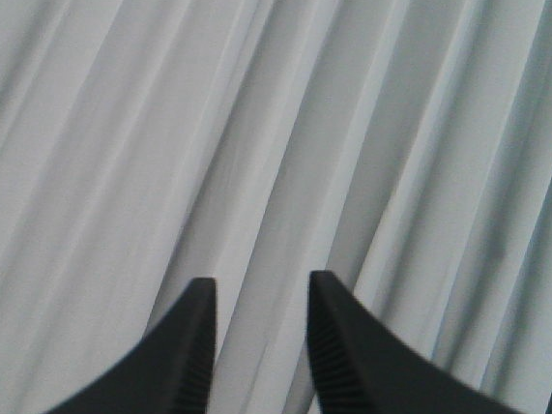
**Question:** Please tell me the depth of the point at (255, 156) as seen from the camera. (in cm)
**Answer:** 64.8

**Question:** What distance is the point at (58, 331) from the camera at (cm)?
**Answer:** 60.6

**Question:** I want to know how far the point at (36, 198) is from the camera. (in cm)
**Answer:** 59.6

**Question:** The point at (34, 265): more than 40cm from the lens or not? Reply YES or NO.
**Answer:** YES

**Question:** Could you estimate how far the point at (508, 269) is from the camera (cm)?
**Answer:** 76.1

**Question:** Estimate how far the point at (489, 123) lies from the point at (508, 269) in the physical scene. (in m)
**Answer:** 0.231

